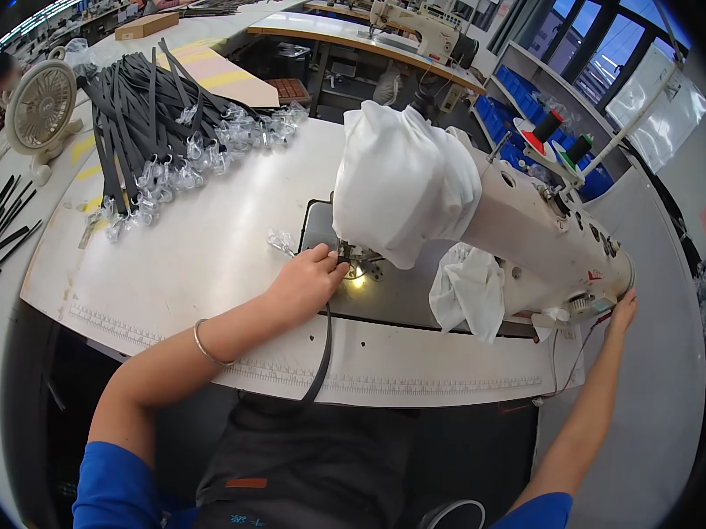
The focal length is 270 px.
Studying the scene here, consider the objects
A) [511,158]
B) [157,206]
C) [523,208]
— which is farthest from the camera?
[511,158]

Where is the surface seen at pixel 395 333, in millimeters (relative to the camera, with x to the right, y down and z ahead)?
(58, 95, 363)

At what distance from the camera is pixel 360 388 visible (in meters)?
0.317

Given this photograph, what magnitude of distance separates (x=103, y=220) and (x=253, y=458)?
458mm

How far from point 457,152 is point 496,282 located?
0.259 m

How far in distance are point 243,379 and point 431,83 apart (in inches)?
67.43

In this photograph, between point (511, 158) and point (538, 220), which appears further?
point (511, 158)

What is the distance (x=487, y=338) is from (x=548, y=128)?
0.428 metres

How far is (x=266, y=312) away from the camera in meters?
0.281

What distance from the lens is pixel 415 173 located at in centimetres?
17.4

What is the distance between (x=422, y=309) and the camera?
395 millimetres

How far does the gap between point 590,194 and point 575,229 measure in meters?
1.421

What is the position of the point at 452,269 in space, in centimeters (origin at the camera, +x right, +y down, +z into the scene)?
(16.3, 0.9, 42.6)

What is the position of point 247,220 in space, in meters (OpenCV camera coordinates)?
(-0.153, -0.065, 0.373)

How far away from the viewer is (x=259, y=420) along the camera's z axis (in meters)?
0.391

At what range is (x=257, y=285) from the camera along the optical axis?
0.336 m

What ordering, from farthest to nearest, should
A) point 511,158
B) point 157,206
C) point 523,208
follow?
point 511,158, point 157,206, point 523,208

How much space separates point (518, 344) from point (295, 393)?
0.394 meters

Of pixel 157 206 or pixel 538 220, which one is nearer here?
pixel 538 220

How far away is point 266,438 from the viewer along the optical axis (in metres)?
0.382

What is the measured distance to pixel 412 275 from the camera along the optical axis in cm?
41.4

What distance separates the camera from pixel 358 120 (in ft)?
0.643

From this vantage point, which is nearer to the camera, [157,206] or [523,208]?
[523,208]
